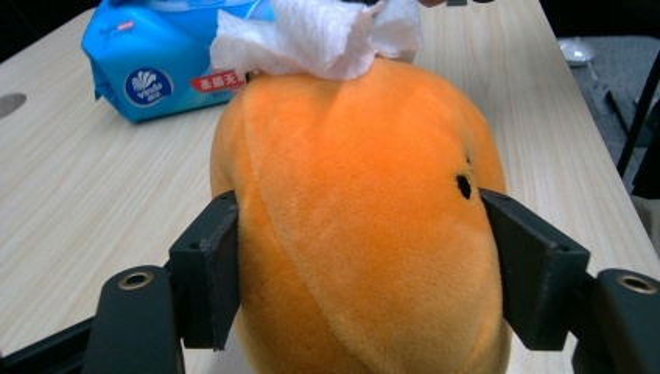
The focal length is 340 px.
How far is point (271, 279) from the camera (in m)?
0.076
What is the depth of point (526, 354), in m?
0.141
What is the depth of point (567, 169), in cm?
20.4
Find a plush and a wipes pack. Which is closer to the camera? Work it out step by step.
Plush: at (355, 159), depth ~ 8.0 cm
Wipes pack: at (147, 38), depth ~ 24.3 cm
Compare the depths: 8.0 < 24.3
Answer: plush
